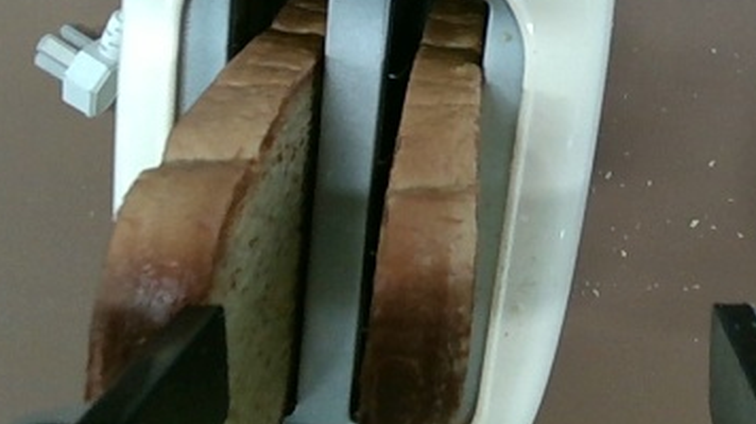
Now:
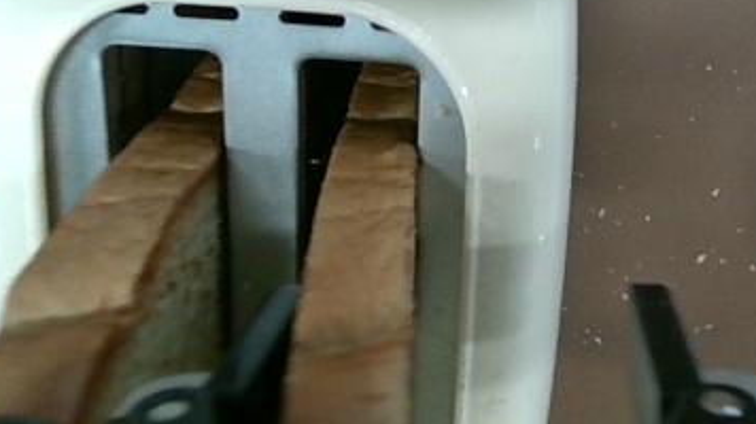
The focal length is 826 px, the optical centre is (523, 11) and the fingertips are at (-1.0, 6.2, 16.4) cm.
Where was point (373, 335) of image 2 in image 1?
[448, 186]
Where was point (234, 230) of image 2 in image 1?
[323, 127]
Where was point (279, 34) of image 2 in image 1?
out of view
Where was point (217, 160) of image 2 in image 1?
[314, 67]
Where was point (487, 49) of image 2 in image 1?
out of view
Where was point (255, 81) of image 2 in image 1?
[355, 2]
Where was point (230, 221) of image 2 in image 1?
[320, 119]
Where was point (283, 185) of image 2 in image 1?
[368, 91]
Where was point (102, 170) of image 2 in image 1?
[223, 67]
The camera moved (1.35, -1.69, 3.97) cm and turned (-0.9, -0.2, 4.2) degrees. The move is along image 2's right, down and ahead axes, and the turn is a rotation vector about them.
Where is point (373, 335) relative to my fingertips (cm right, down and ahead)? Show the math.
Match in image 1: (448, 186)
Lens distortion: small
Without the rotation = (448, 186) rotated by (0.9, 0.2, -4.2) degrees = (464, 177)
Parallax in y = 177 - 335 = -158 px
Pixels from centre = 177 - 11 = 166 px
Depth = (focal length × move down - pixels from centre × move ahead) / parallax = (826 × (-1.69) - 166 × 3.97) / (-158) = (-1395.94 - 659.02) / (-158) = -2054.96 / (-158) = 13.0 cm
Right of the camera = (x - centre x) × depth / focal length = (373 - 523) × 13.0 / 826 = -2.4 cm
Down from the camera = (y - centre y) × depth / focal length = (335 - 11) × 13.0 / 826 = 5.1 cm
Offset = (right, down, depth) - fingertips = (-2.4, 5.1, 13.0) - (-1.0, 6.2, 16.4) = (-1.4, -1.1, -3.4) cm
Between the fingers? maybe
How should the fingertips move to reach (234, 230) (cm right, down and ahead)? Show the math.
Match in image 1: (323, 127)
Lens distortion: small
Without the rotation = (323, 127) rotated by (0.9, 0.2, -4.2) degrees = (335, 128)
Parallax in y = 128 - 230 = -102 px
Pixels from centre = 128 - 11 = 117 px
Depth = (focal length × move down - pixels from centre × move ahead) / parallax = (826 × (-1.69) - 117 × 3.97) / (-102) = (-1395.94 - 464.49) / (-102) = -1860.43 / (-102) = 18.2 cm
Right of the camera = (x - centre x) × depth / focal length = (234 - 523) × 18.2 / 826 = -6.4 cm
Down from the camera = (y - centre y) × depth / focal length = (230 - 11) × 18.2 / 826 = 4.8 cm
Offset = (right, down, depth) - fingertips = (-6.4, 4.8, 18.2) - (-1.0, 6.2, 16.4) = (-5.4, -1.4, 1.8) cm
Between the fingers? no
